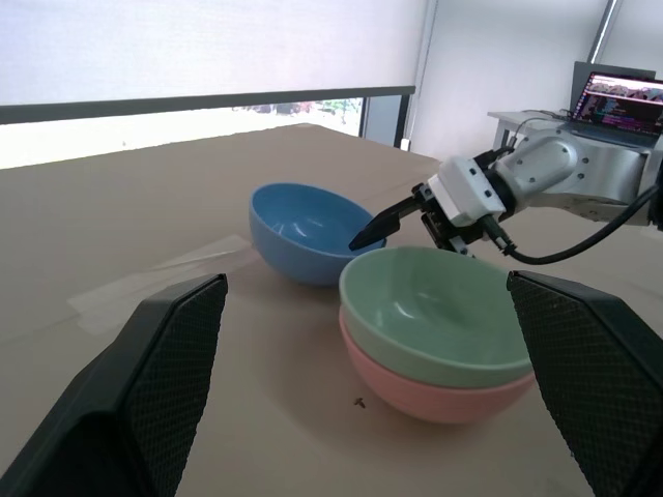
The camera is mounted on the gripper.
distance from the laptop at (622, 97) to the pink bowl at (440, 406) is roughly 166 cm
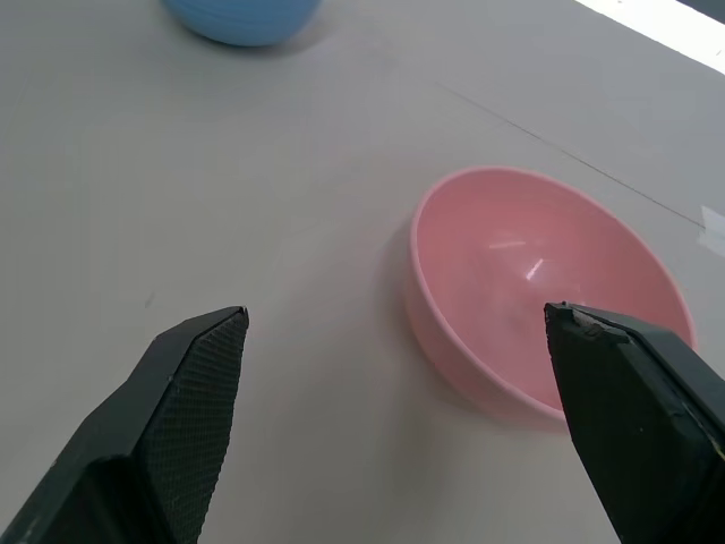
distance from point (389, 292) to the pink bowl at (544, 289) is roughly 9 cm
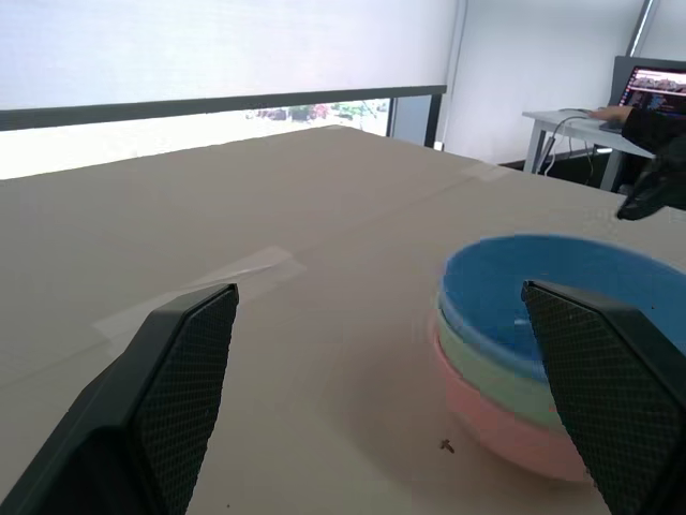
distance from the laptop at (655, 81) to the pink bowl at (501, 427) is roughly 167 cm
